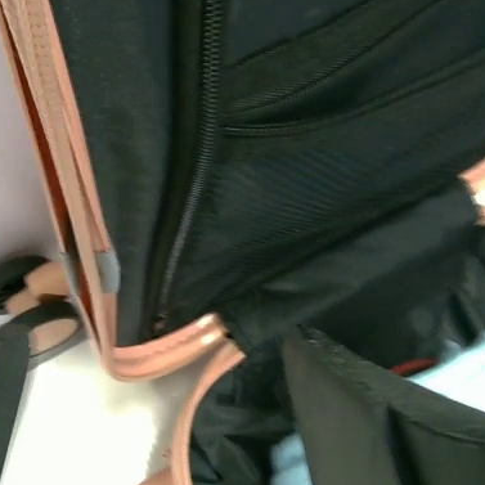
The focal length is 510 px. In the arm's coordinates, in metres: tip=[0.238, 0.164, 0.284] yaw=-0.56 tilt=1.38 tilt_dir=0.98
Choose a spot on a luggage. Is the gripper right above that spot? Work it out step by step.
Luggage: pixel (259, 207)
Where the gripper would land: (119, 467)
Gap right in the picture ≈ 0.058 m
Gap up in the picture ≈ 0.098 m
Picture right, in the arm's axes = (cos(yaw), sin(yaw)) = (cos(-0.56), sin(-0.56)) = (0.847, -0.531)
Picture up, in the arm's axes = (-sin(yaw), cos(yaw)) = (0.531, 0.847)
Move = gap right * picture right + gap up * picture up = 0.058 * (0.847, -0.531) + 0.098 * (0.531, 0.847) = (0.101, 0.052) m
Goal = tip + move = (0.238, 0.164) + (0.101, 0.052) = (0.339, 0.216) m
Length of the move = sqrt(0.101^2 + 0.052^2) = 0.114 m
Lined up (within 0.02 m)? 0.114 >= 0.02, so no
